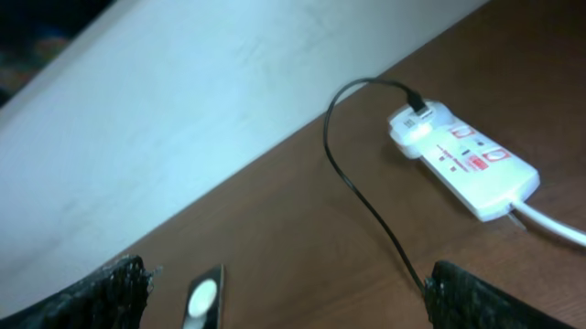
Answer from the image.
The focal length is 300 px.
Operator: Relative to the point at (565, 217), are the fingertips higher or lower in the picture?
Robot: The fingertips are lower in the picture.
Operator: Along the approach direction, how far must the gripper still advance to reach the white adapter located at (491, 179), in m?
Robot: Around 0.18 metres forward.
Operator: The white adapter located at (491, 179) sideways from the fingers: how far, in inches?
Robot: From here, 8 inches to the right.
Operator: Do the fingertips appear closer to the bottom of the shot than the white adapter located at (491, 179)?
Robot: Yes.
